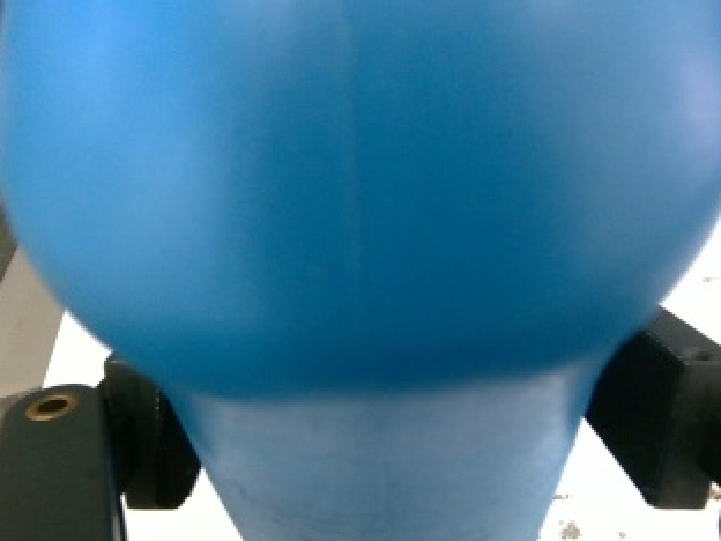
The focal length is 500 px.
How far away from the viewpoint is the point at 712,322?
0.675 ft

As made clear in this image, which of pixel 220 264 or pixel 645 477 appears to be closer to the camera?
pixel 220 264

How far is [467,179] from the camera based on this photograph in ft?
0.113

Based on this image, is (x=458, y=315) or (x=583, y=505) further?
(x=583, y=505)

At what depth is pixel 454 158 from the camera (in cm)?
3.4

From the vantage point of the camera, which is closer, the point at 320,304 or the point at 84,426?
the point at 320,304

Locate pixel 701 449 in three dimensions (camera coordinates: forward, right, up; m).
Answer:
(0.072, 0.049, -0.026)

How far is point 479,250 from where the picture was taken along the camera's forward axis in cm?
3.7

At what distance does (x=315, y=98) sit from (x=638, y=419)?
7.1cm

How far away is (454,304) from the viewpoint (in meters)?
0.038

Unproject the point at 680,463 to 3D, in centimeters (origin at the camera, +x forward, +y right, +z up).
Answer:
(7.2, 4.6, -2.8)

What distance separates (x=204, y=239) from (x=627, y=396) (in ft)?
0.233

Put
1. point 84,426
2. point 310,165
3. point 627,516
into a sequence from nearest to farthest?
point 310,165, point 84,426, point 627,516

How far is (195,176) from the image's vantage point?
3.4 centimetres

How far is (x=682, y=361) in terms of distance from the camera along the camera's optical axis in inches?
2.72

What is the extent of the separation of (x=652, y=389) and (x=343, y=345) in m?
0.057

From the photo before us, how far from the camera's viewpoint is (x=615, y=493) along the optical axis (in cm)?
16.3

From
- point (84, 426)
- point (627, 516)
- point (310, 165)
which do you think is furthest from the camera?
point (627, 516)

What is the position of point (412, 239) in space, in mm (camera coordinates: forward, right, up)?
(36, 4, 2)

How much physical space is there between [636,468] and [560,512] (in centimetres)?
9.7

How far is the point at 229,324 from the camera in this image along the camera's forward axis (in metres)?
0.038
